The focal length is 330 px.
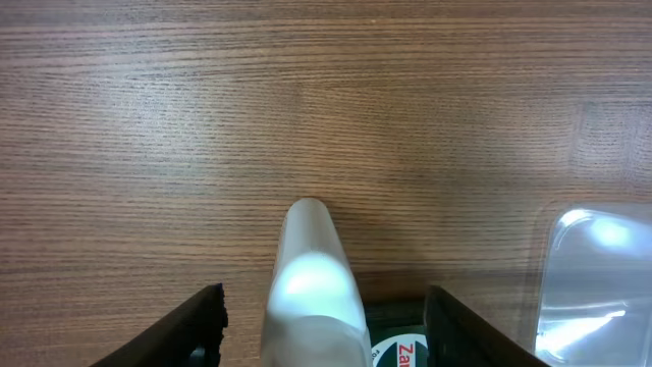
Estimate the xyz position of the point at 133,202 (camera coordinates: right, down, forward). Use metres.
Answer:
(-0.105, 0.010, 0.178)

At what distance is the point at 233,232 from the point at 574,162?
203 millimetres

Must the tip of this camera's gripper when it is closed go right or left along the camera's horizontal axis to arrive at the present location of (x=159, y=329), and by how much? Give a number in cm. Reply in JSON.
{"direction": "left", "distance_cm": 3.3}

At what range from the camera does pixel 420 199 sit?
0.19m

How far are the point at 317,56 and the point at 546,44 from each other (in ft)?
0.42

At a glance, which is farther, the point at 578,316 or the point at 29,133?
the point at 578,316

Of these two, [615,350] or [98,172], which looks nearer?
[98,172]

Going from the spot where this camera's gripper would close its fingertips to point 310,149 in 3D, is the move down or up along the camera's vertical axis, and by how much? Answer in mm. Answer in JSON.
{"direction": "up", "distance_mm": 53}

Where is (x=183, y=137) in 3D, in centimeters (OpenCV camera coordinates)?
(-7.6, -2.5, 17.5)

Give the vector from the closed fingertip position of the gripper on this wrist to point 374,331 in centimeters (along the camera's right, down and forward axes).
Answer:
(2.6, 4.3, 7.7)

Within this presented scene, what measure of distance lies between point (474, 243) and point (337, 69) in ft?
0.42

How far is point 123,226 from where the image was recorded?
0.18m

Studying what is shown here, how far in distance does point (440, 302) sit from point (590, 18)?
0.644 ft

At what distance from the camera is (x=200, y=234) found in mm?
183

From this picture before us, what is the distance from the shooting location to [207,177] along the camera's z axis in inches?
7.04

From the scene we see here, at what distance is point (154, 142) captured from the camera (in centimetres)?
17.4

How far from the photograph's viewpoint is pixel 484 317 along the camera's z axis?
20.5 centimetres

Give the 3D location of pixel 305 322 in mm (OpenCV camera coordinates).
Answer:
(-6, 37, 88)

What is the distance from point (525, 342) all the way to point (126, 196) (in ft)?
0.84

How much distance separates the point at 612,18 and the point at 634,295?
0.17 metres

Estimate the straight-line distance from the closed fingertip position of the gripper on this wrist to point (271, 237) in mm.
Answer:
96

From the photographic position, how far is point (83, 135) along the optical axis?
171 millimetres

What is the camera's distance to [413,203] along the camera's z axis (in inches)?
7.48

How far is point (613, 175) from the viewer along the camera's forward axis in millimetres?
197

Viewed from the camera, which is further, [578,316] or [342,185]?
[578,316]
